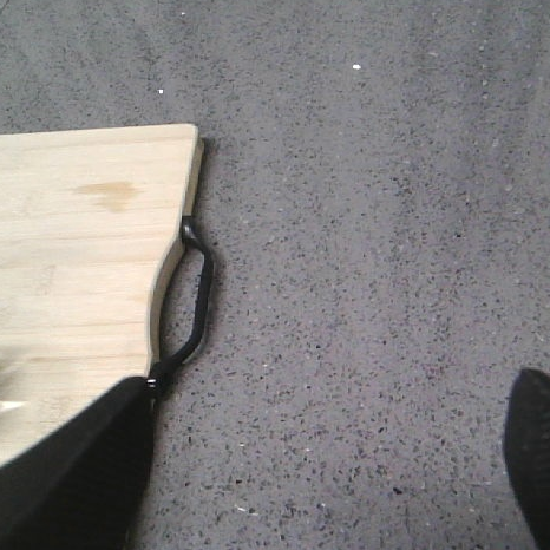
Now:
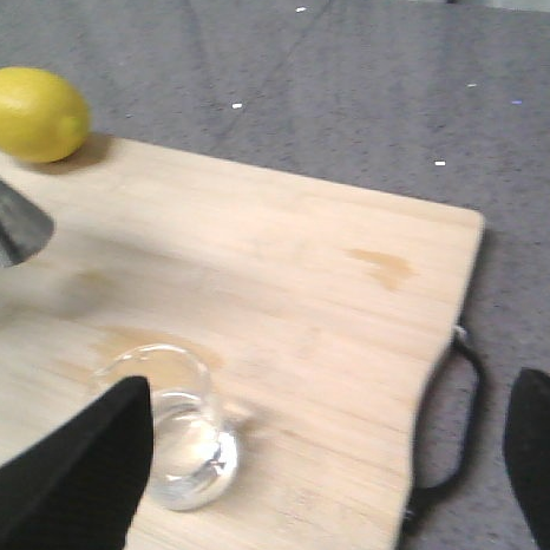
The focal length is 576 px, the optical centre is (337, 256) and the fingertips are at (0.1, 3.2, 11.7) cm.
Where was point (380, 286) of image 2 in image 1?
[108, 211]
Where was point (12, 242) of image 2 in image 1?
out of view
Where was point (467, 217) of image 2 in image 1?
[183, 131]
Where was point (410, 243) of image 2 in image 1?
[131, 167]
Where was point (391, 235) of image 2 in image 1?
[114, 164]
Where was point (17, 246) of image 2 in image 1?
out of view
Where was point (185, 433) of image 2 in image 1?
out of view
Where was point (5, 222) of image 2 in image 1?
out of view
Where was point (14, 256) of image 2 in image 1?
out of view
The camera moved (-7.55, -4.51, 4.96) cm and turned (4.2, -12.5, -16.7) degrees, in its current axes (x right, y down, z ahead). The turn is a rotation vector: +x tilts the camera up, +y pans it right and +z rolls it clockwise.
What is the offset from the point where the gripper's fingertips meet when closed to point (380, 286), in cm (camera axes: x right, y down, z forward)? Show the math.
Same point in image 1: (108, 211)
Lens distortion: small
Without the rotation = (108, 211) rotated by (-4.2, 12.5, 16.7) degrees = (258, 212)
Parallax in x = 258 - 380 = -122 px
Pixels from centre = 258 - 337 = -79 px
Depth = (focal length × move right - pixels from centre × move ahead) / parallax = (576 × (-7.55) - (-79) × 4.96) / (-122) = (-4348.8 - (-391.84)) / (-122) = -3956.96 / (-122) = 32.4 cm
Right of the camera = (x - centre x) × depth / focal length = (380 - 337) × 32.4 / 576 = 2.4 cm
Down from the camera = (y - centre y) × depth / focal length = (286 - 256) × 32.4 / 576 = 1.7 cm
Offset = (right, down, depth) - fingertips = (2.4, 1.7, 32.4) - (0.1, 3.2, 11.7) = (2.3, -1.5, 20.7) cm
Between the fingers? no
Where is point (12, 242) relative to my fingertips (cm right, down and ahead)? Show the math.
Same point in image 1: out of view, so can't triangulate
Depth by eye ≈ 28.0 cm
Right of the camera ≈ -15.6 cm
Down from the camera ≈ -0.7 cm
Offset = (right, down, depth) - fingertips = (-15.6, -0.7, 28.0) - (0.1, 3.2, 11.7) = (-15.7, -3.9, 16.3) cm
Between the fingers? no
